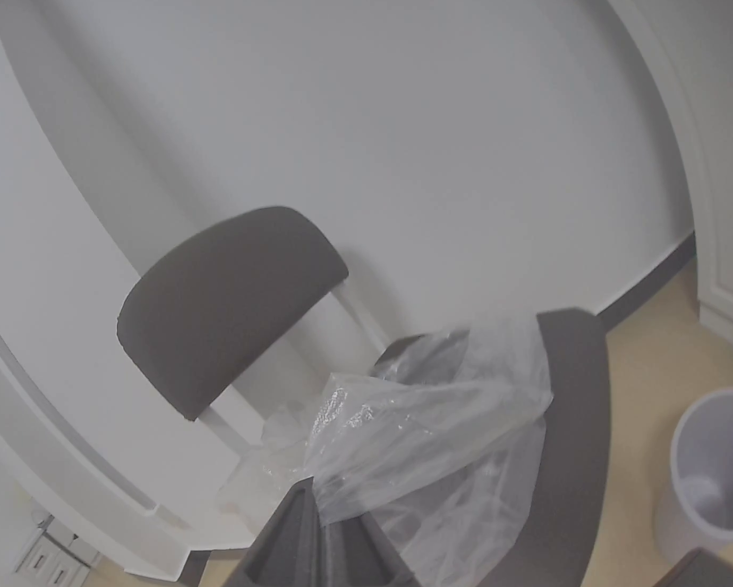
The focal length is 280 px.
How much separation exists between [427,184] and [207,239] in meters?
0.471

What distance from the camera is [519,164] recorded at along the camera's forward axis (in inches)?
23.83

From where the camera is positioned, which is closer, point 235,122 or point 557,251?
point 235,122

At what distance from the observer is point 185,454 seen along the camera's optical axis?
0.455 meters

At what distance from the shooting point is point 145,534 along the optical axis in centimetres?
51.0

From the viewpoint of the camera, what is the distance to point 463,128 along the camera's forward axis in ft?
1.899

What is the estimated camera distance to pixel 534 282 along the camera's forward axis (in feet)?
2.247

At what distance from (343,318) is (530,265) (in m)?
0.498

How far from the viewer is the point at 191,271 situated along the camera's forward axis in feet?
1.116

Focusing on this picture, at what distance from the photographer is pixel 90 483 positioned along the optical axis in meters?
0.451

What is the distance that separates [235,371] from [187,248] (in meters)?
0.197

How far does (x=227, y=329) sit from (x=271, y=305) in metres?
0.081

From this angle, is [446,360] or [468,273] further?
[468,273]

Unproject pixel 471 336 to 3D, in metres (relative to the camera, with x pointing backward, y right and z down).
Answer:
(-0.318, 0.126, 0.048)

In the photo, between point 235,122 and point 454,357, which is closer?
point 454,357

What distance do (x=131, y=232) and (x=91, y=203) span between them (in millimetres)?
87

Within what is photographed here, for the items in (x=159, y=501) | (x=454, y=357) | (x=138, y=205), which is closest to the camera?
(x=454, y=357)

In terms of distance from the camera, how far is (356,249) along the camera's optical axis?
0.640 m

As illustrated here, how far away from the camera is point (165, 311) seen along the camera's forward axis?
298mm

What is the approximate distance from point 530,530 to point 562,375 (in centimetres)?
16.7

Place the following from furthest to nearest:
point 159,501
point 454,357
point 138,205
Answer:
1. point 159,501
2. point 138,205
3. point 454,357

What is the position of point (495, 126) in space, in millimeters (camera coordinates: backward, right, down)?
(-580, 305, -388)

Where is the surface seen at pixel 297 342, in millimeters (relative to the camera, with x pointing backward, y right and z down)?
(-690, -179, 124)
